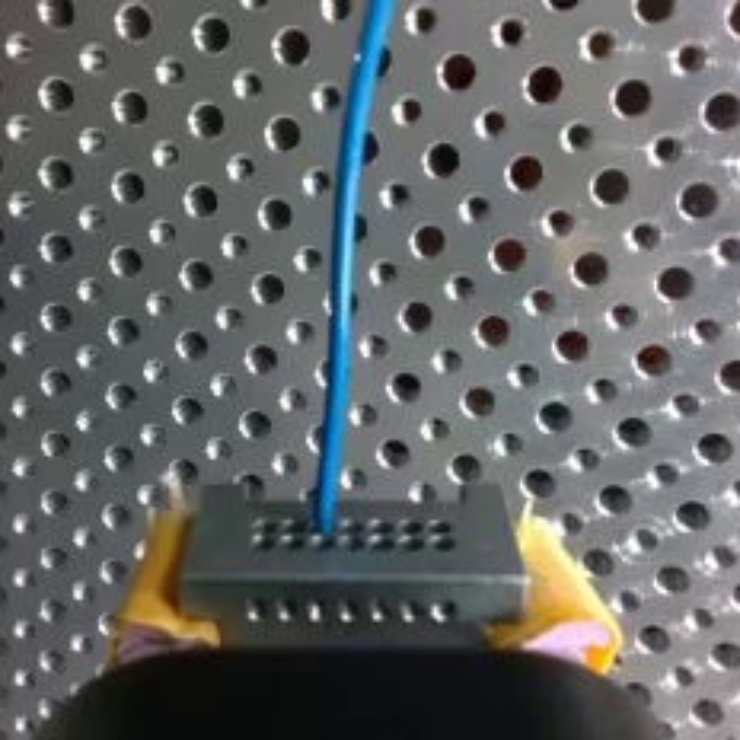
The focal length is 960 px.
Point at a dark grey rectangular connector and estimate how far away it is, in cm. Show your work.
Location: (413, 578)
Edge pixels: (186, 564), (521, 564)
Span in pixels = 521 − 186 = 335 px
Actual span ≈ 3.9 cm
Distance = focal length × actual span / span in pixels = 960 × 3.9 / 335 = 11.2 cm
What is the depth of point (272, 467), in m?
0.275
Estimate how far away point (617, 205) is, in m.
0.229
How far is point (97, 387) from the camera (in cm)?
27.7
